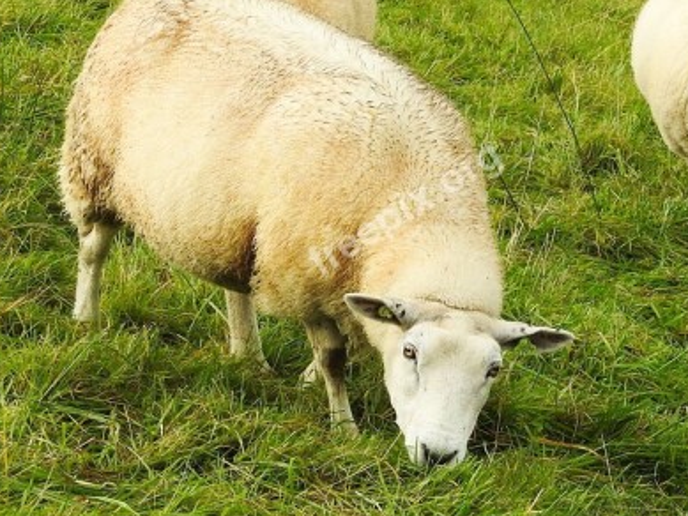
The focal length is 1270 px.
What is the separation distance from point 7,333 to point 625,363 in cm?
202

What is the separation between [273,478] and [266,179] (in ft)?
3.12

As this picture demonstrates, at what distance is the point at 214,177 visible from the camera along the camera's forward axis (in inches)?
156

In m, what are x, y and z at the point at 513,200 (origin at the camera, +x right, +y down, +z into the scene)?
(0.72, -0.24, 5.34)

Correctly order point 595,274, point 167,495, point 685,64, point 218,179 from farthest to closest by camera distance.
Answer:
point 685,64 > point 595,274 > point 218,179 > point 167,495

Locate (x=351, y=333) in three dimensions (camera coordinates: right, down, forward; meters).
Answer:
(0.02, 0.23, 3.97)

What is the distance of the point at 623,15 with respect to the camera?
8967mm

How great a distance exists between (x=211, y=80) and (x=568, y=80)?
364cm

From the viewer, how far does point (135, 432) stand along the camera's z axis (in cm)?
354

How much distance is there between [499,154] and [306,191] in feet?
7.91

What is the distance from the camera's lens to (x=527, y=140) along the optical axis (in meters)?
6.31

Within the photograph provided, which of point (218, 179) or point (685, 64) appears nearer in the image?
point (218, 179)

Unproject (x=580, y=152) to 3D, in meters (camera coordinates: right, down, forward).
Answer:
(1.18, -0.53, 6.30)

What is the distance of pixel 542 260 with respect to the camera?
499 cm

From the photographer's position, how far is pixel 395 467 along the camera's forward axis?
11.4 ft

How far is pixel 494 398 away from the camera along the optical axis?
3.97 m

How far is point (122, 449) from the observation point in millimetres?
3435

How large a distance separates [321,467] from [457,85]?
12.3 ft

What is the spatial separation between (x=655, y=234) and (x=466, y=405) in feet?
7.21

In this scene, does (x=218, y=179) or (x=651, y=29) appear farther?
(x=651, y=29)

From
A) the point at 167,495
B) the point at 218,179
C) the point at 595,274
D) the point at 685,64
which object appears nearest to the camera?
the point at 167,495

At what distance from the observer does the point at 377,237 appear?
3.83 m

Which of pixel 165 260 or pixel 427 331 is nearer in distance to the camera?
pixel 427 331
